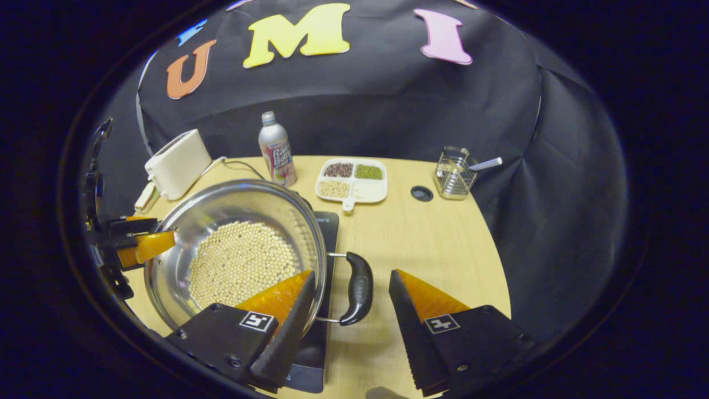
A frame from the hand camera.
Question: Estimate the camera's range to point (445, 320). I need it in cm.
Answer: About 6 cm.

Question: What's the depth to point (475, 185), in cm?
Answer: About 66 cm.

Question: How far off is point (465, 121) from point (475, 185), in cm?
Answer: About 32 cm.

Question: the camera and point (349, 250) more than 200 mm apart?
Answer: Yes.

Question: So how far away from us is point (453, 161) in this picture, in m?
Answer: About 0.37 m.

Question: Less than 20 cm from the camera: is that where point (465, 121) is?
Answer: No.

